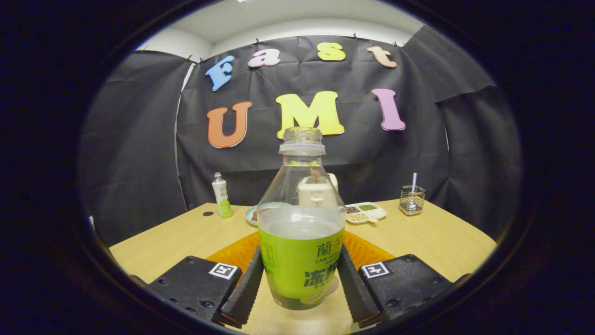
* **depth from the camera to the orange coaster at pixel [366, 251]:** 9.0cm
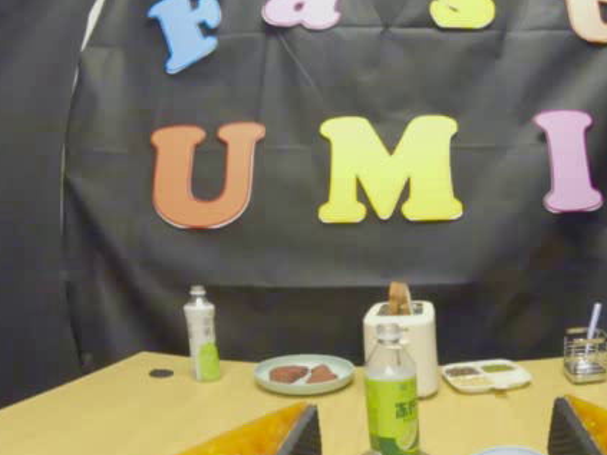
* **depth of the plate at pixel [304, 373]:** 92.3cm
